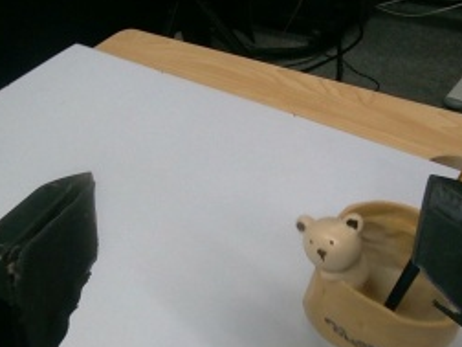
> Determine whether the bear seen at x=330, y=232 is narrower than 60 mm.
yes
